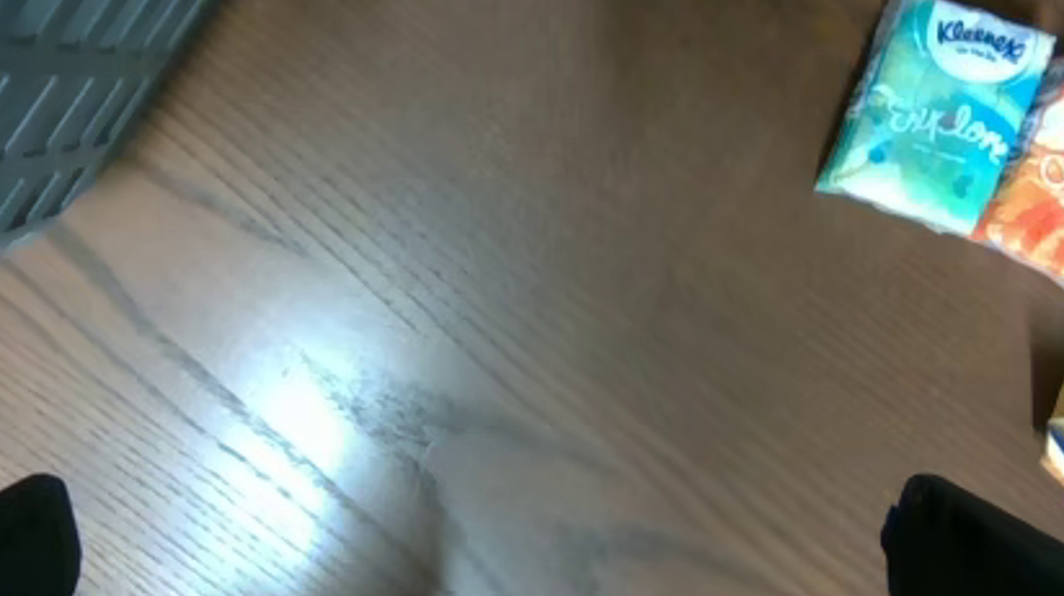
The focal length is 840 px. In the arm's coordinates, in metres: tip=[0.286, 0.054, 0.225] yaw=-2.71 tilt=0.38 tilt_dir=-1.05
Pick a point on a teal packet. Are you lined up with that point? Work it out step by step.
Teal packet: pixel (959, 63)
Spot straight below the gripper: (494, 271)
Offset right in the image ~ 0.157 m
Offset up in the image ~ 0.078 m
Image right, in the arm's axes = (cos(yaw), sin(yaw)) = (cos(-2.71), sin(-2.71)) = (-0.908, -0.418)
Image up, in the arm's axes = (-sin(yaw), cos(yaw)) = (0.418, -0.908)
Move = offset right * image right + offset up * image up = 0.157 * (-0.908, -0.418) + 0.078 * (0.418, -0.908) = (-0.110, -0.136) m
Goal = tip + move = (0.286, 0.054) + (-0.110, -0.136) = (0.176, -0.082) m
Length of the move = sqrt((-0.110)**2 + (-0.136)**2) = 0.175 m
Lined up (within 0.02 m)? 0.175 >= 0.02, so no
